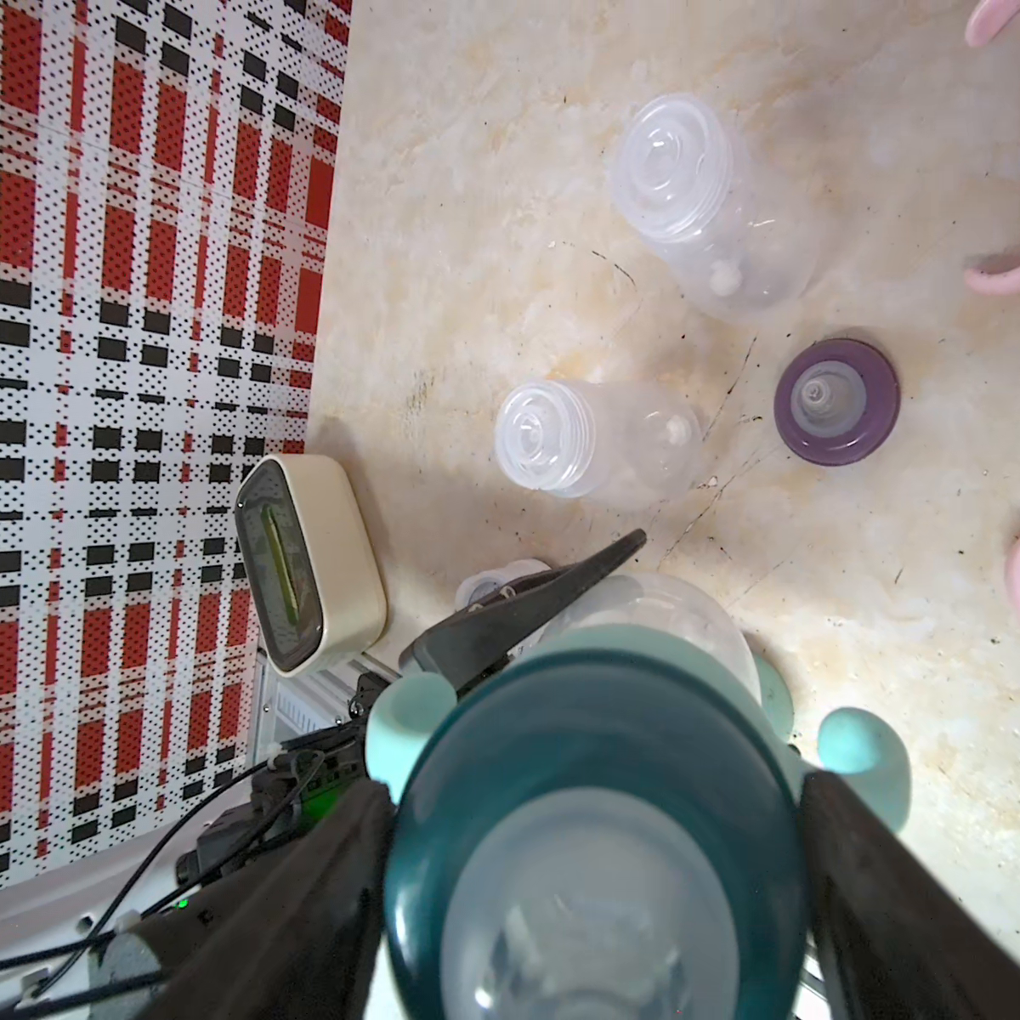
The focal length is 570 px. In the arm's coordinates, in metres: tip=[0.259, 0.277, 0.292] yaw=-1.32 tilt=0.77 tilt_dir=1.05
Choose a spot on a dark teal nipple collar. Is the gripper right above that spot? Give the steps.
Dark teal nipple collar: pixel (598, 750)
Where the gripper would land: (875, 618)
Offset right in the picture: about 0.010 m, after correcting for the viewing angle (in raw pixels, the point is left of the landing spot)
Offset up in the picture: about 0.017 m, after correcting for the viewing angle (in raw pixels, the point is below the landing spot)
Picture right, in the arm's axes = (cos(yaw), sin(yaw)) = (cos(-1.32), sin(-1.32)) = (0.248, -0.969)
Picture up, in the arm's axes = (-sin(yaw), cos(yaw)) = (0.969, 0.248)
Move = offset right * picture right + offset up * picture up = 0.010 * (0.248, -0.969) + 0.017 * (0.969, 0.248) = (0.019, -0.005) m
Goal = tip + move = (0.259, 0.277) + (0.019, -0.005) = (0.278, 0.272) m
Distance to move = sqrt(0.019^2 + (-0.005)^2) = 0.01965 m
Lined up (within 0.02 m)? 0.01965 < 0.02, so yes
